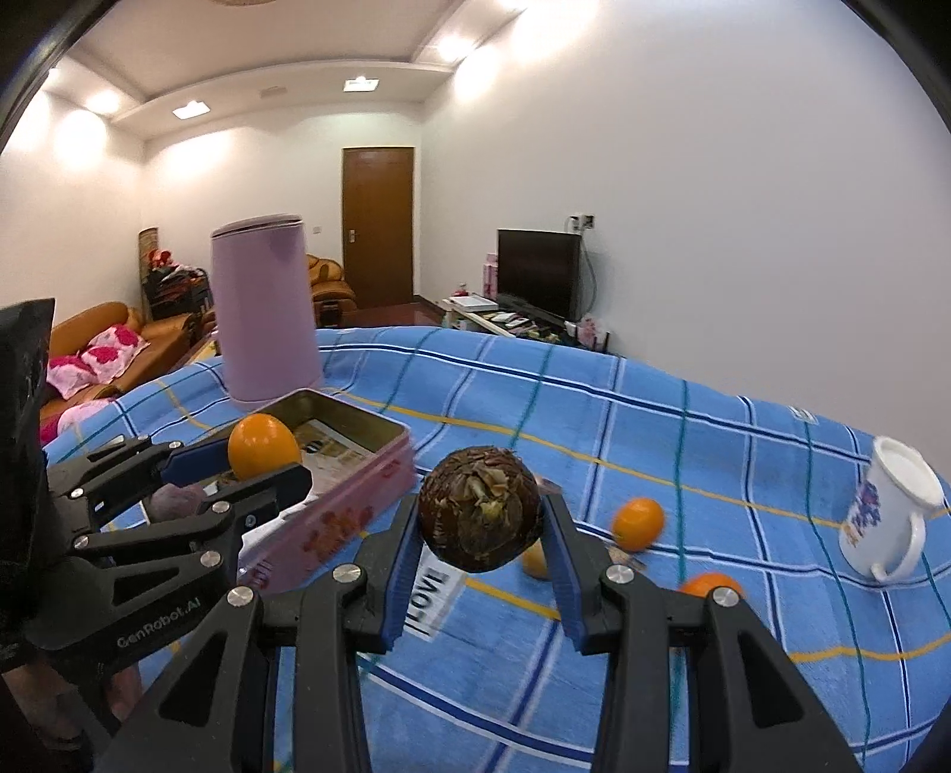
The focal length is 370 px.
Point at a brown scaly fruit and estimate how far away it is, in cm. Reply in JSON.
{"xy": [478, 508], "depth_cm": 9.9}
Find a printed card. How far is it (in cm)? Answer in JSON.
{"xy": [434, 594], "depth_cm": 19.3}
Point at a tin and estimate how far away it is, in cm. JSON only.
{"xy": [380, 470], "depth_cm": 24.1}
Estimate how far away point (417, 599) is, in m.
0.190
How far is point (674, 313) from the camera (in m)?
1.305
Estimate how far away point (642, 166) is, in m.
1.225
